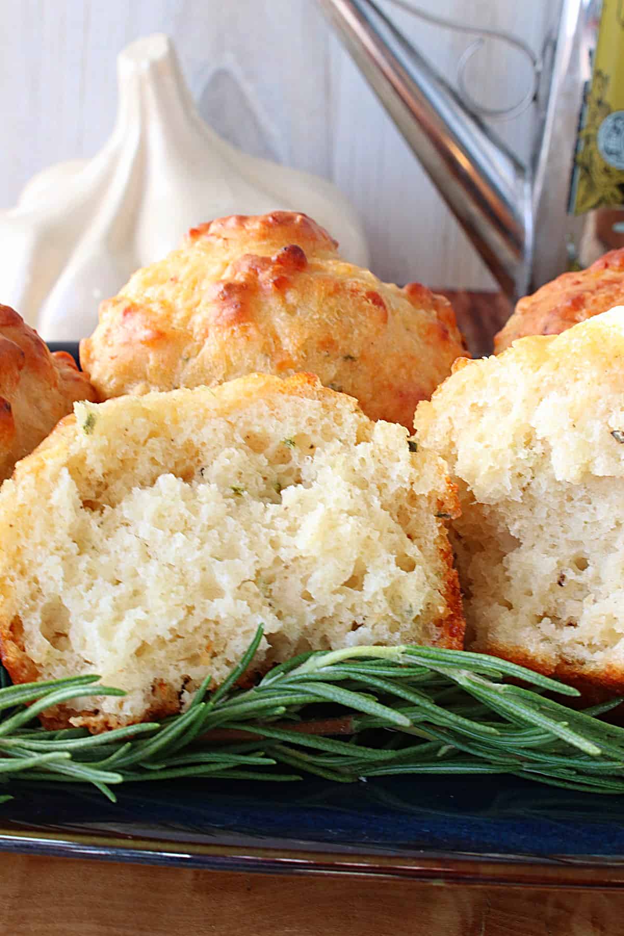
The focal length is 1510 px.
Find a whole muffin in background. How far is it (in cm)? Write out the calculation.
Position in the image: (271, 318)
Opposite edges: (100, 307), (459, 335)
Apparent span = sqrt((459 - 100)^2 + (335 - 307)^2) = 360 px
Actual span ≈ 7.2 cm
Depth = focal length * actual span / apparent span = 1510 * 7.2 / 360 = 30.2 cm
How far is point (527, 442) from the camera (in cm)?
26.3
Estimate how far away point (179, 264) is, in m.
0.314
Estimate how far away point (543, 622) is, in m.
0.266
